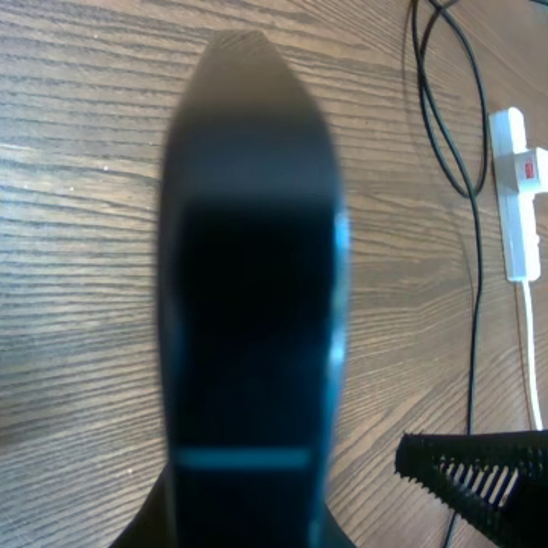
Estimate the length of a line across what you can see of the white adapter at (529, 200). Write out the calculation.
Physical span: about 19.9 cm
Edges: (520, 113), (538, 277)
Span in pixels = sqrt((538 - 520)^2 + (277 - 113)^2) = 165 px
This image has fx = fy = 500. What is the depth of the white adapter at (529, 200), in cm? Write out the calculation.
Depth = focal length * physical span / span in pixels = 500 * 19.9 / 165 = 60.3 cm
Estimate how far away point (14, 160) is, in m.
0.187
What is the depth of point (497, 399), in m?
0.535
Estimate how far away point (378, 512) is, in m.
0.351
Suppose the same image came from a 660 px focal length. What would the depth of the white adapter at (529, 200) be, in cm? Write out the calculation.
Depth = focal length * physical span / span in pixels = 660 * 19.9 / 165 = 79.6 cm
